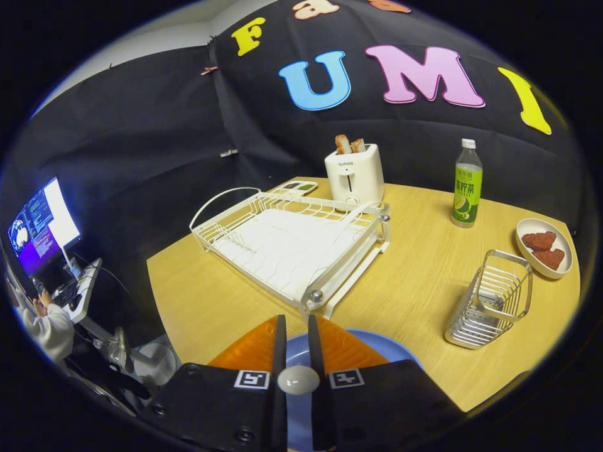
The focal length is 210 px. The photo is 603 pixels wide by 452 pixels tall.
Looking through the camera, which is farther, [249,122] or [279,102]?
[249,122]

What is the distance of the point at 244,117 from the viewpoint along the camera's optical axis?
0.901 m

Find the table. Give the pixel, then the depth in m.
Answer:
(413, 295), 0.249 m

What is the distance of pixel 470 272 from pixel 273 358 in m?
0.332

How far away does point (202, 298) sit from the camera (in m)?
0.339

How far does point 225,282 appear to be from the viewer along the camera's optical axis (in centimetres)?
37.4

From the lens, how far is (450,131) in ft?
1.442

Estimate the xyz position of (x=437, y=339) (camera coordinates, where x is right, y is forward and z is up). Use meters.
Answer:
(0.165, 0.168, -0.154)

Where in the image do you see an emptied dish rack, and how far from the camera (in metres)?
(294, 248), 0.428 metres

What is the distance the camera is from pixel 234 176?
108.8cm

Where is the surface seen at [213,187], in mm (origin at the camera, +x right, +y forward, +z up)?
(-472, 1018, 242)

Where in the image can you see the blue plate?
(388, 348)

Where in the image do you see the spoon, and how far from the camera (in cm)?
[298,380], 5.9 cm

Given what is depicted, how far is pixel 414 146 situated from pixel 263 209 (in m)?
0.548

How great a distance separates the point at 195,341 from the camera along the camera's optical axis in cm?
23.8

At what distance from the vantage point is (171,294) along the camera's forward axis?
14.30 inches

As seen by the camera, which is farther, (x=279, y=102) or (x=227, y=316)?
(x=279, y=102)

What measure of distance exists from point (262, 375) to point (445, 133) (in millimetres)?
727

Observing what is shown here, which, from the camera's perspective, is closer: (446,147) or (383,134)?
(446,147)

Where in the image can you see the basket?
(488, 301)

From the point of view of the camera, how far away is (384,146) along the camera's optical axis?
0.618 meters

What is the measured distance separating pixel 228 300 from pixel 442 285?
355 mm
